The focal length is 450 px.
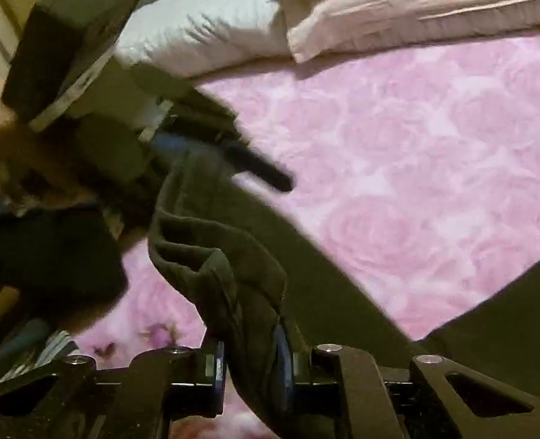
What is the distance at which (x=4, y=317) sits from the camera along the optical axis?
1.510 ft

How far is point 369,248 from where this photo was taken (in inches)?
17.69

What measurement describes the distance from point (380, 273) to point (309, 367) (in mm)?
339

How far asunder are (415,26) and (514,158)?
432 millimetres

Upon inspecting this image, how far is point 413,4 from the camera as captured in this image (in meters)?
0.763

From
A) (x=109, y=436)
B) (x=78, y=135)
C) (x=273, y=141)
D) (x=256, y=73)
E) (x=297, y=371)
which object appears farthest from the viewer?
(x=256, y=73)

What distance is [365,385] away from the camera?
8.0 cm

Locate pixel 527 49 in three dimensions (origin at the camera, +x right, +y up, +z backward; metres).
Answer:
(0.433, 0.278, -0.648)

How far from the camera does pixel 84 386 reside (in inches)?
3.02

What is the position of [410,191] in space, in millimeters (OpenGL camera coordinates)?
(154, 30, -490)

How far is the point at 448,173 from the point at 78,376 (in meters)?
0.485

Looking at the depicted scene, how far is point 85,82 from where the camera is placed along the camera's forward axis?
228 mm

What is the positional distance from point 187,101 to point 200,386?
21.8 cm

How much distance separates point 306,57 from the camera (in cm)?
85.7

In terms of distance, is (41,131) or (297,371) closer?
(297,371)

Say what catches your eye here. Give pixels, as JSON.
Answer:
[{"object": "pants", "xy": [244, 285]}]

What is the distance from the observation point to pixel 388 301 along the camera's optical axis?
0.394 metres

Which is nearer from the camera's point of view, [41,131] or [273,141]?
[41,131]
